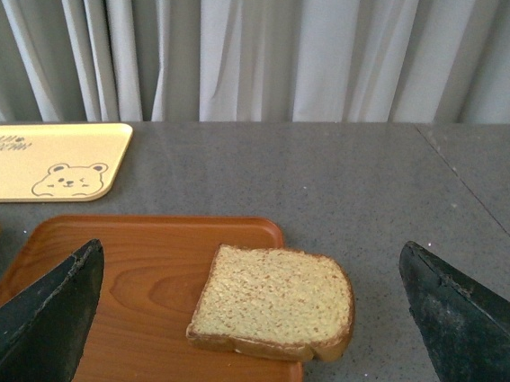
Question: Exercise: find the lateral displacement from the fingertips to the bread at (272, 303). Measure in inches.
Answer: About 1.5 inches to the right.

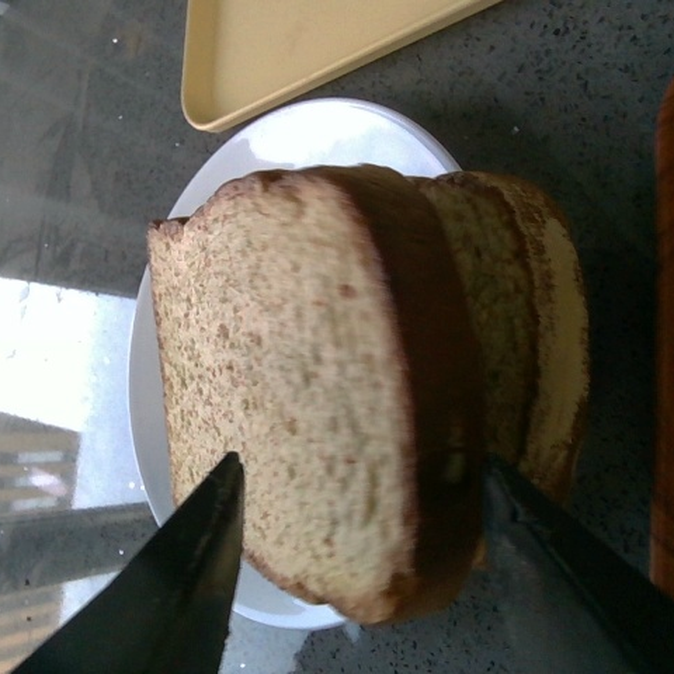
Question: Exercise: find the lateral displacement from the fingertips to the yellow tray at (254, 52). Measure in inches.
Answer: About 1.6 inches to the left.

